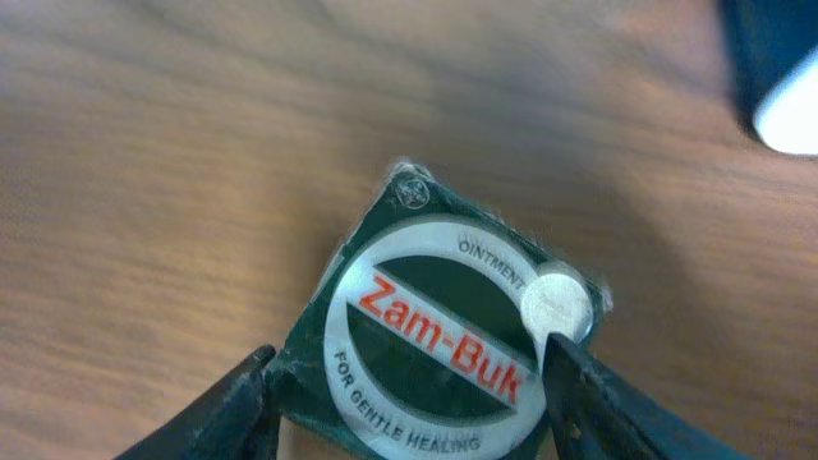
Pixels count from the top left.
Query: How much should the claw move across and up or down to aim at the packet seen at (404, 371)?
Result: Right 0.000 m and up 0.008 m.
